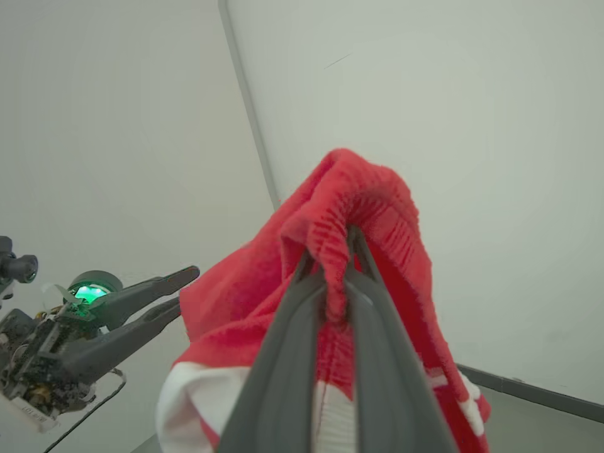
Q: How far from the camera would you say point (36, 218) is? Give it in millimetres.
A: 564mm.
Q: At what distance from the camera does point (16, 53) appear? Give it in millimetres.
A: 519mm.
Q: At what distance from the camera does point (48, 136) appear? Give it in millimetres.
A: 562mm.
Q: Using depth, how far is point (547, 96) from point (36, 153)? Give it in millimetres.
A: 816mm.
